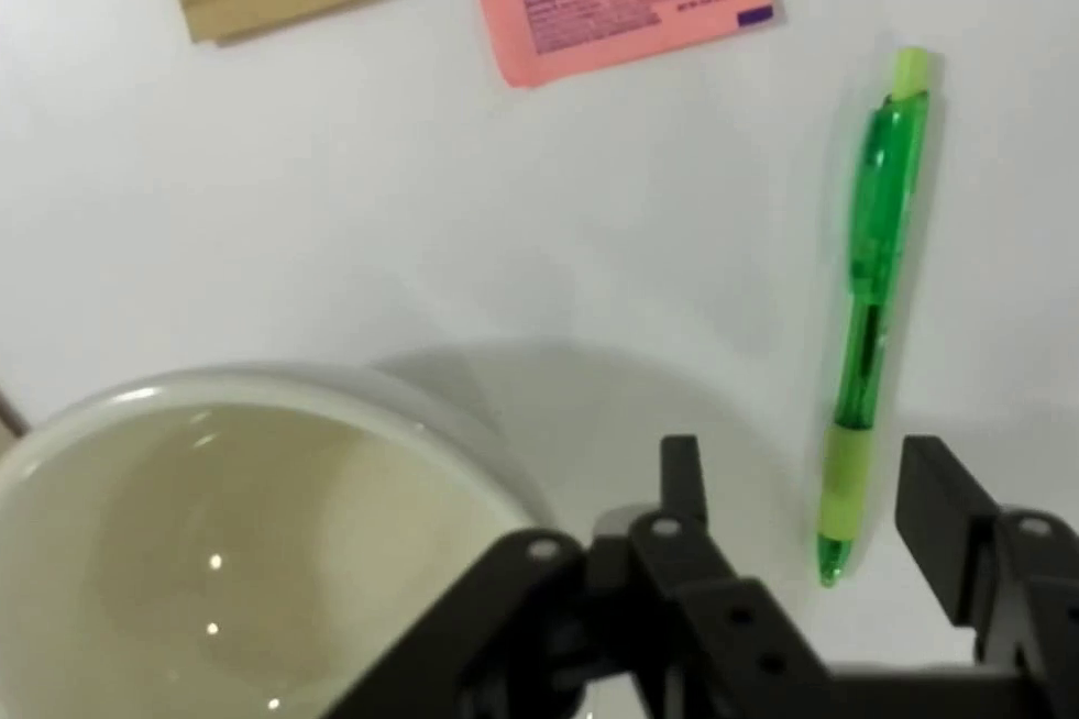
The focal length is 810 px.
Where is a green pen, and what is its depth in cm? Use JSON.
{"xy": [888, 172], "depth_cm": 18.9}
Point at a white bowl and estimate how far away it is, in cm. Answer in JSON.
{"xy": [232, 520], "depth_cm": 21.4}
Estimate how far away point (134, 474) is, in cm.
19.0
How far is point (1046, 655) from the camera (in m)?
0.089
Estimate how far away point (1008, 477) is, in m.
0.227
